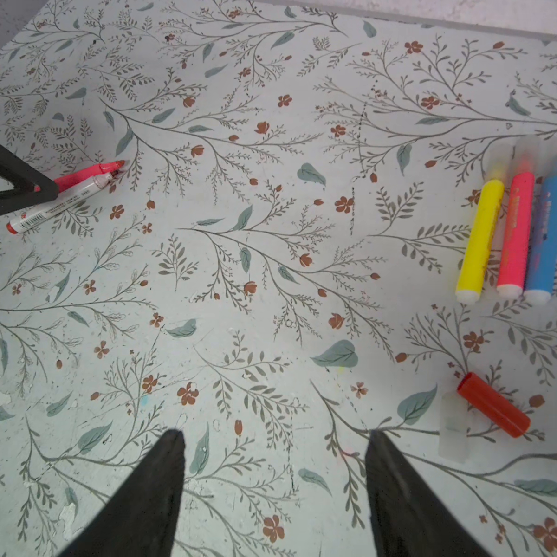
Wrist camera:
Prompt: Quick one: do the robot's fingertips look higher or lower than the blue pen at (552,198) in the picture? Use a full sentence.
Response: The robot's fingertips are lower in the picture.

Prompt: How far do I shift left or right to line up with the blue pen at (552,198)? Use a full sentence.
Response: Laterally, the blue pen at (552,198) lies away from the gripper tips by 8.3 inches right.

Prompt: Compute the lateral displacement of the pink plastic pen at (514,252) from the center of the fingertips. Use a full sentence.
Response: The sideways correction needed to align the end effector with the pink plastic pen at (514,252) is 6.9 inches right.

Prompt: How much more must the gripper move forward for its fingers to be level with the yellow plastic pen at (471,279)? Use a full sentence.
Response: Along the gripper's pointing direction, the yellow plastic pen at (471,279) lies ahead of the fingertips by 5.3 inches.

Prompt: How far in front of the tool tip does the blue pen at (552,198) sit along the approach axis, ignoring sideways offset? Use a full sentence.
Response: In the pointing direction, the distance still to close between the jaws and the blue pen at (552,198) is 6.6 inches.

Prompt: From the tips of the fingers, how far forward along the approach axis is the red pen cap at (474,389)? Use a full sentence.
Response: Depth-wise, along the approach, the red pen cap at (474,389) lies in front of the fingers by 3.3 inches.

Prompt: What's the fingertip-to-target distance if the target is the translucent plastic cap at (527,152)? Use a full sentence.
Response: The separation between the fingertips and the translucent plastic cap at (527,152) measures 11.6 inches.

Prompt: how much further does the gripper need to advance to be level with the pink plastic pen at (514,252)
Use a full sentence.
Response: The forward offset of the pink plastic pen at (514,252) from the gripper's fingertips along the gripper's axis is 5.6 inches.

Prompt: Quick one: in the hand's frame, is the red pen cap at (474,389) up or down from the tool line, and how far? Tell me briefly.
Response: It's 2.7 inches down.

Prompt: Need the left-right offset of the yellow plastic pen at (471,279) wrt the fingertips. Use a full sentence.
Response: Relative to the jaws, the side-to-side position of the yellow plastic pen at (471,279) is 5.6 inches right.

